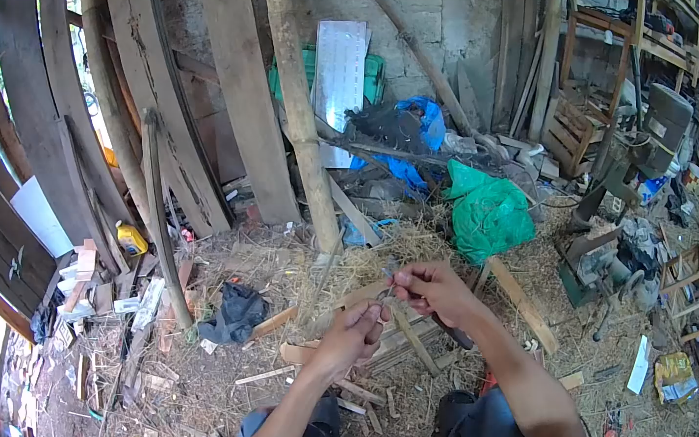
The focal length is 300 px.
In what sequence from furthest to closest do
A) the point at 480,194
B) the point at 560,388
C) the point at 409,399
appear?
1. the point at 480,194
2. the point at 409,399
3. the point at 560,388

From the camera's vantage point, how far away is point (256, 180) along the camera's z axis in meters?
1.145

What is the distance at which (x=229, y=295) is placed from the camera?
968mm

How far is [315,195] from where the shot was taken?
0.969m

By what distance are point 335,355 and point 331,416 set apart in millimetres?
557

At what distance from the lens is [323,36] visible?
1154 millimetres

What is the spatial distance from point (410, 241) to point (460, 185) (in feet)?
0.866

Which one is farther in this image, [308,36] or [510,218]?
[308,36]

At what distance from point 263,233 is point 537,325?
108.7 centimetres

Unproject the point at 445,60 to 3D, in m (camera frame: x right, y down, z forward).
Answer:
(0.484, -0.815, 1.341)

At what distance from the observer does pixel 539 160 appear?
51.75 inches

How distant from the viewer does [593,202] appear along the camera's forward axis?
74.0 centimetres

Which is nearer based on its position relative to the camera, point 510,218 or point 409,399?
point 409,399

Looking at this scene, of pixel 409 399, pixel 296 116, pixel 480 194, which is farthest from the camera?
pixel 480 194

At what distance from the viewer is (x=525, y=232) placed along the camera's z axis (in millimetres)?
909

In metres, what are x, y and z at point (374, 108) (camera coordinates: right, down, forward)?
(0.095, -0.435, 1.139)

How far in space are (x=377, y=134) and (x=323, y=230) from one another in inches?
15.27

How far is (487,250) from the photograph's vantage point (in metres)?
0.936

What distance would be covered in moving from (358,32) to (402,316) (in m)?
1.142

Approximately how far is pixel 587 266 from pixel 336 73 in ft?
4.006

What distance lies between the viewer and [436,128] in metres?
1.266

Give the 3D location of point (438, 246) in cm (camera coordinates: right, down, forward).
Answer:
(29.7, 9.5, 98.7)

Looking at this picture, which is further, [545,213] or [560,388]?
[545,213]
